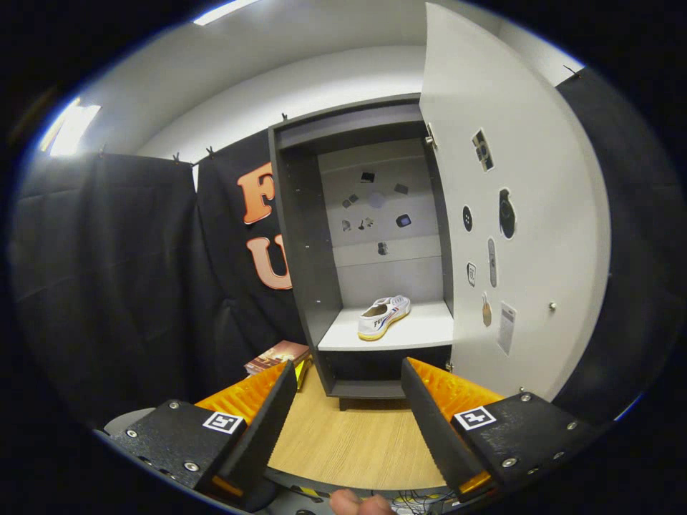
Give me the direct distance from the white shoe near (x=384, y=317) to the pale shelf near (x=418, y=332). Use centimetres.
Answer:
Just about 10.0 centimeters.
Checking: how far is point (x=167, y=376) from my camera right now in centimetres?
Answer:
Estimated at 72.5 centimeters.
How far off is the white shoe near (x=384, y=317) from whoever took this picture in centimetres?
Answer:
Close to 56.7 centimeters.
How far is the pale shelf near (x=418, y=332) from where the picture was taken in centimetres?
Answer:
53.2 centimeters, roughly.
does the shoe cabinet near (x=304, y=243) sit further than 30 centimeters away from the lens
Answer:
yes
Point (x=196, y=244) and point (x=308, y=248): which one is nearer to the camera?
Answer:
Point (x=308, y=248) is in front.
